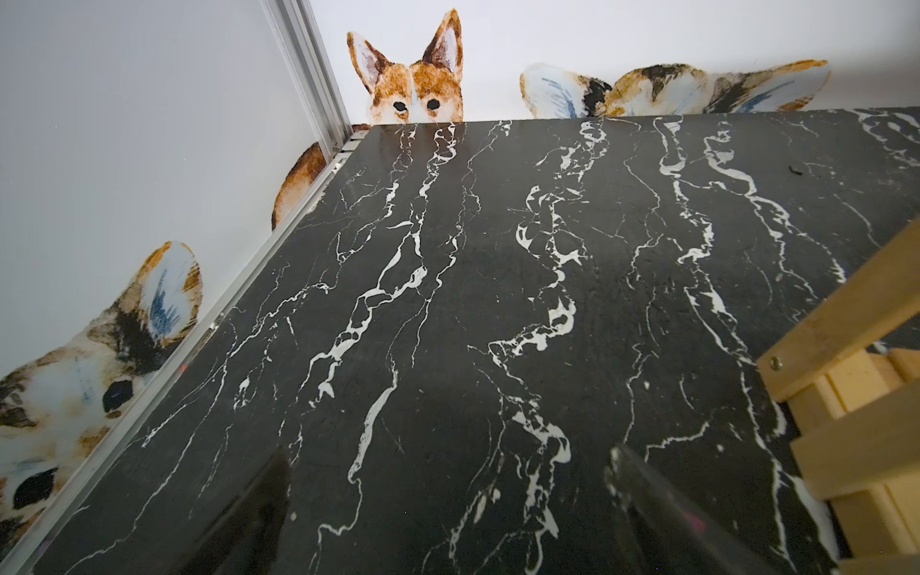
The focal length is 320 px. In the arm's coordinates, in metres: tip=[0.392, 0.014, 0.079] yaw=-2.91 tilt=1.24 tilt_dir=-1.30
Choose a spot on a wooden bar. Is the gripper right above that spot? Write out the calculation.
Wooden bar: at (797, 364)
Where the gripper would land: (469, 513)
Offset right in the picture ≈ 0.151 m
Offset up in the picture ≈ 0.043 m
Picture right, in the arm's axes = (cos(yaw), sin(yaw)) = (cos(-2.91), sin(-2.91)) = (-0.973, -0.230)
Picture up, in the arm's axes = (-sin(yaw), cos(yaw)) = (0.230, -0.973)
Move = offset right · picture right + offset up · picture up = 0.151 · (-0.973, -0.230) + 0.043 · (0.230, -0.973) = (-0.137, -0.077) m
Goal = tip + move = (0.392, 0.014) + (-0.137, -0.077) = (0.255, -0.063) m
Length of the move = √((-0.137)² + (-0.077)²) = 0.157 m
Lined up (within 0.02 m)? 0.157 ≥ 0.02, so no
